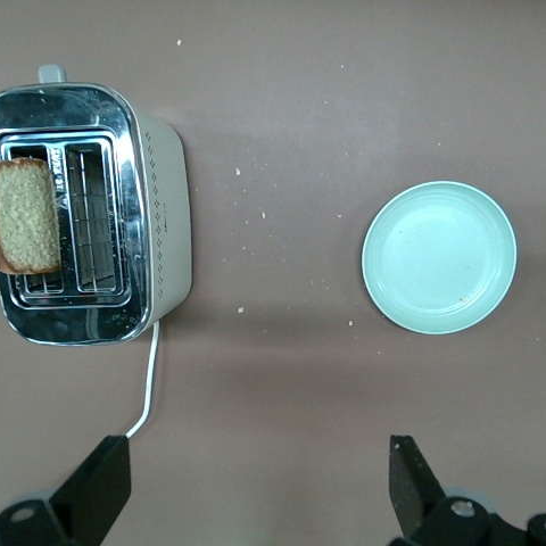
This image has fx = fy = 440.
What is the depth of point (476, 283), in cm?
58.2
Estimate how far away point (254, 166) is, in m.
0.574
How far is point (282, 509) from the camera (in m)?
0.647
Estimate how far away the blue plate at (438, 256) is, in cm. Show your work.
Real span ≈ 19.7 cm
Opposite edges: (383, 313), (494, 203)
Apparent span = √((494 - 383)² + (313 - 203)²) = 156 px
Depth = focal length · real span / apparent span = 440 · 19.7 / 156 = 55.6 cm
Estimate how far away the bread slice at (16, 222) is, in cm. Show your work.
Real span ≈ 9.8 cm
Opposite edges: (9, 161), (22, 273)
Apparent span = √((22 - 9)² + (273 - 161)²) = 113 px
Depth = focal length · real span / apparent span = 440 · 9.8 / 113 = 38.2 cm
